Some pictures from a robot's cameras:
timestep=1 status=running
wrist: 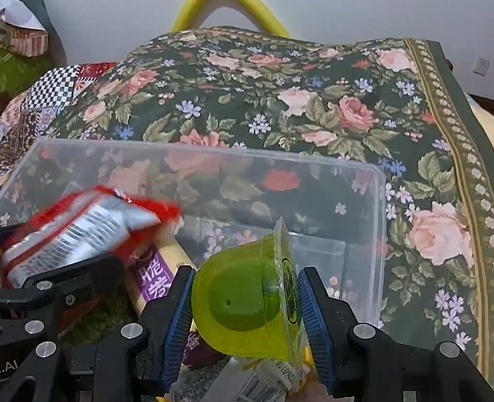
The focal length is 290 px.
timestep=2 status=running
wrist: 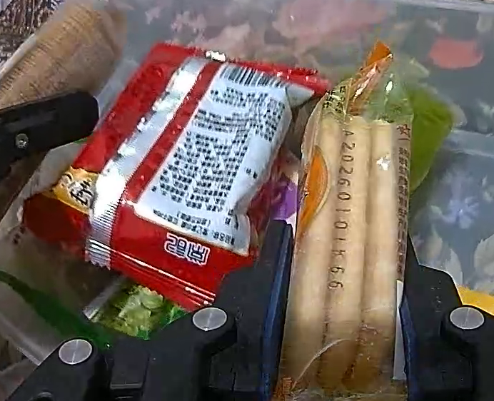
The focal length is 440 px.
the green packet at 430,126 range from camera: 146 millimetres
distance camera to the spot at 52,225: 145 millimetres
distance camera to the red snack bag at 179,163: 146 millimetres
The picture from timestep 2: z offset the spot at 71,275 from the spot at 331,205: 73 millimetres
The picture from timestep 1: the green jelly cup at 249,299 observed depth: 93 millimetres
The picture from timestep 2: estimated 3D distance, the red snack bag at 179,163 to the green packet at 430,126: 89 millimetres
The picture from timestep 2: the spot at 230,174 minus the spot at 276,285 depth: 51 millimetres
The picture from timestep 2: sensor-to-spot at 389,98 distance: 108 millimetres
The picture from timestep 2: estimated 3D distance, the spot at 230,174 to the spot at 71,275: 81 millimetres
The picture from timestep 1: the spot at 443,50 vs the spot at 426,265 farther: the spot at 443,50
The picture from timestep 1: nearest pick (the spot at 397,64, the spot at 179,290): the spot at 179,290
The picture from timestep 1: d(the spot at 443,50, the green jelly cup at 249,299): 1497 millimetres
